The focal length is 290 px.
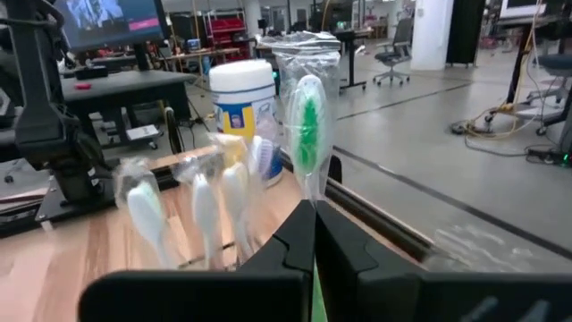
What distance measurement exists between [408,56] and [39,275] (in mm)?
6165

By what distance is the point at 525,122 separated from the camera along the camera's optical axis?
294.1 cm

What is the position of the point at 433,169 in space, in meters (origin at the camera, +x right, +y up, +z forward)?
(1.197, -0.056, 2.349)

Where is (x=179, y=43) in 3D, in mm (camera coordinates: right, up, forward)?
(-1936, 2155, 5241)

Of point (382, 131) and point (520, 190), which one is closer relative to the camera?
point (520, 190)

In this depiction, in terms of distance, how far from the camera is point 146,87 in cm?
92.7

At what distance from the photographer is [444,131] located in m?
3.06

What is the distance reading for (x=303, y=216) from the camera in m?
0.09

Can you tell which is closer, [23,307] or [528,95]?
[23,307]

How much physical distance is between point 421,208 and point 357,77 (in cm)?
407.6

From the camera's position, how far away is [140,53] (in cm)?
129.8

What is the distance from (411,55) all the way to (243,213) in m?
6.25

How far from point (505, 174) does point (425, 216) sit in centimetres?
88.7

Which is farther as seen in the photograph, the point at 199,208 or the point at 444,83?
the point at 444,83

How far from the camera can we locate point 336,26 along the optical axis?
4.64 m

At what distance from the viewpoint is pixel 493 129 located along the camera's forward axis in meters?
2.96

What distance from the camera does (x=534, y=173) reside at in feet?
7.02
